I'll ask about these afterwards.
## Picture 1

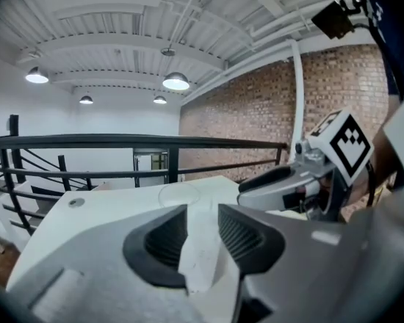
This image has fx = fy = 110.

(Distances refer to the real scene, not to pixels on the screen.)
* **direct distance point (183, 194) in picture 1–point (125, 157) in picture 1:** 5.21 metres.
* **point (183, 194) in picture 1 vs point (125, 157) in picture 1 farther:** Point (125, 157) in picture 1.
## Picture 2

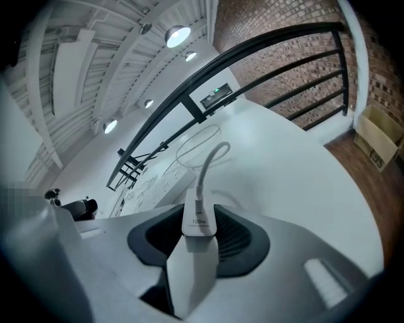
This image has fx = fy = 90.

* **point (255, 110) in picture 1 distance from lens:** 1.81 metres.
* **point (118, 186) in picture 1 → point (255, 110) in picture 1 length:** 5.16 metres.
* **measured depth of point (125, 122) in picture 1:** 4.18 metres.
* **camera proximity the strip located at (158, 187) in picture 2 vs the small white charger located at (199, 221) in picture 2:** The small white charger.
